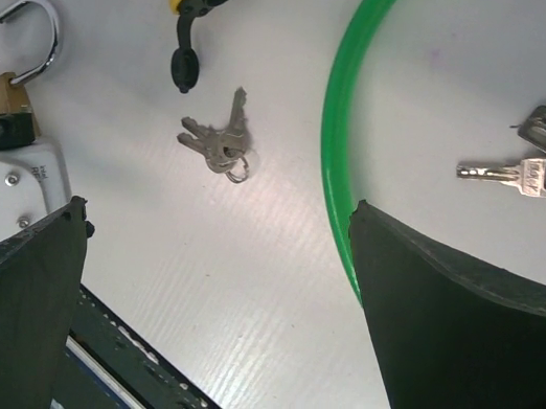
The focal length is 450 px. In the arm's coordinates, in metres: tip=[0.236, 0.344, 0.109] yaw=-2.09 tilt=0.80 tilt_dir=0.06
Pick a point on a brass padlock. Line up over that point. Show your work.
Brass padlock: at (0, 97)
Going straight down, the gripper lands at: (315, 148)
Error right in the picture: about -0.230 m
Error up in the picture: about 0.015 m
Picture right, in the arm's axes = (cos(yaw), sin(yaw)) = (cos(-2.09), sin(-2.09)) = (-0.496, -0.868)
Picture up, in the arm's axes = (-sin(yaw), cos(yaw)) = (0.868, -0.496)
Move = error right * picture right + error up * picture up = -0.230 * (-0.496, -0.868) + 0.015 * (0.868, -0.496) = (0.127, 0.192) m
Goal = tip + move = (0.236, 0.344) + (0.127, 0.192) = (0.363, 0.536) m
Length of the move = sqrt(0.127^2 + 0.192^2) = 0.230 m
Already lined up (within 0.02 m)? 0.230 >= 0.02, so no
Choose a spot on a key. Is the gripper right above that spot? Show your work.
Key: at (532, 176)
Going straight down, the gripper lands at: (315, 148)
Error right in the picture: about 0.096 m
Error up in the picture: about 0.000 m
Picture right, in the arm's axes = (cos(yaw), sin(yaw)) = (cos(-2.09), sin(-2.09)) = (-0.496, -0.868)
Picture up, in the arm's axes = (-sin(yaw), cos(yaw)) = (0.868, -0.496)
Move = error right * picture right + error up * picture up = 0.096 * (-0.496, -0.868) + 0.000 * (0.868, -0.496) = (-0.048, -0.083) m
Goal = tip + move = (0.236, 0.344) + (-0.048, -0.083) = (0.188, 0.261) m
Length of the move = sqrt((-0.048)^2 + (-0.083)^2) = 0.096 m
Lined up (within 0.02 m)? 0.096 >= 0.02, so no
